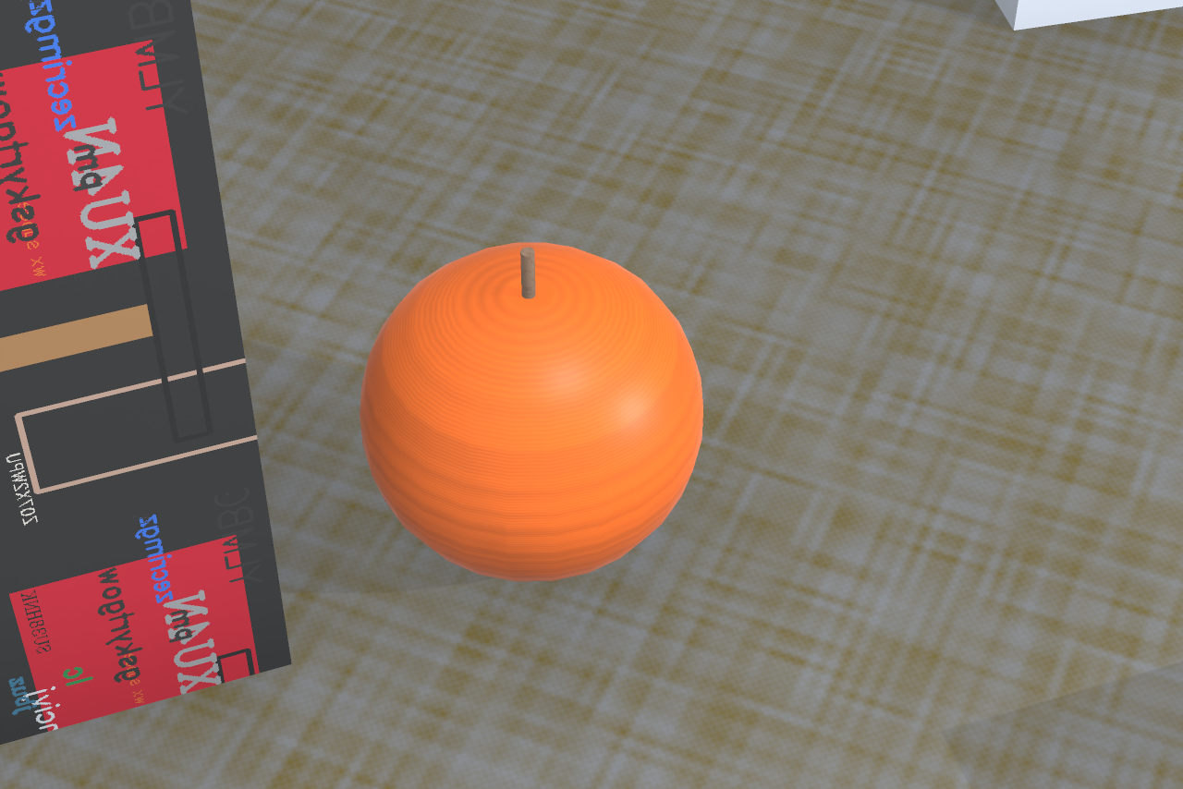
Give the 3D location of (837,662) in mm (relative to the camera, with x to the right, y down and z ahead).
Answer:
(46, 50, 420)

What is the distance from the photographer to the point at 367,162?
526 mm

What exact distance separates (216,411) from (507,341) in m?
0.056

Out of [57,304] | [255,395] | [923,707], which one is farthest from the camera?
[255,395]

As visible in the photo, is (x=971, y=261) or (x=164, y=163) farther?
(x=971, y=261)

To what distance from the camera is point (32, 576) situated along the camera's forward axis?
38.0 cm

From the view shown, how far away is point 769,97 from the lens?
21.38 inches

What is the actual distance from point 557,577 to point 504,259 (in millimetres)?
60

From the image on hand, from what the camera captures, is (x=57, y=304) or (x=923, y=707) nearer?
(x=57, y=304)

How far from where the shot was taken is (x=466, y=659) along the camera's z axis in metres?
0.421

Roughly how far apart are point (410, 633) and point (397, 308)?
0.062 meters

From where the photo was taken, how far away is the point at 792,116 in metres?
0.538

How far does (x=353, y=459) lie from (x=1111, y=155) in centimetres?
19.6

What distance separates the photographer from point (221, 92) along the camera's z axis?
54.5 cm

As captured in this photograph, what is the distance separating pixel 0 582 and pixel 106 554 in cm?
1.8

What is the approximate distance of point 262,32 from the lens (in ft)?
1.844

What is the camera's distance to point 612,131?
53.4 cm

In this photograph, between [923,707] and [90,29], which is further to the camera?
[923,707]

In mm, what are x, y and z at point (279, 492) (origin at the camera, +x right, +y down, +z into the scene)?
(-63, 20, 451)

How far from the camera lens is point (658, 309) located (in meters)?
0.415

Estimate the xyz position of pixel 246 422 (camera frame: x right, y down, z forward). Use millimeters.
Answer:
(-57, 5, 373)

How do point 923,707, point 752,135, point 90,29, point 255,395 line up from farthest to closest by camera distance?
point 752,135
point 255,395
point 923,707
point 90,29

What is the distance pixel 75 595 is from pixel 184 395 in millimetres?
47
